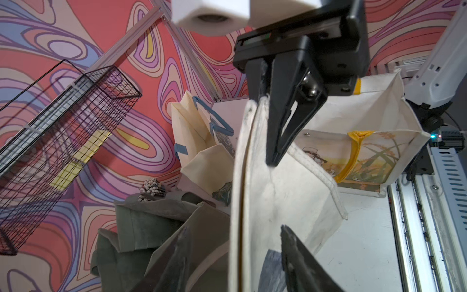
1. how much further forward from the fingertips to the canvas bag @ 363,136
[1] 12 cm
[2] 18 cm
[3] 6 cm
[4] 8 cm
[2]
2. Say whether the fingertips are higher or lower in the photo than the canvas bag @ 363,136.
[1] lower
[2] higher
[1]
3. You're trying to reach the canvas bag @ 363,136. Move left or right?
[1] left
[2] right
[2]
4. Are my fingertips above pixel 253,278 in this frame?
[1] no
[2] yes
[2]
